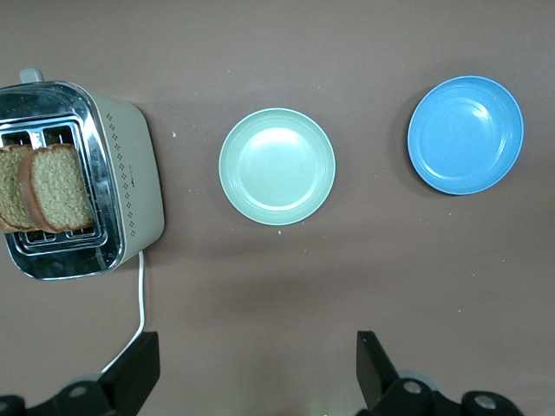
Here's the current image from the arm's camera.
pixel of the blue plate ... (466,133)
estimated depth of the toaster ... 475 millimetres.
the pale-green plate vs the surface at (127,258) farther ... The pale-green plate.
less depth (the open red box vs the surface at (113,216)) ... Not in the image.
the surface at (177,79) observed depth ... 572 millimetres.
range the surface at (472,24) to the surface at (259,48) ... 359 millimetres.
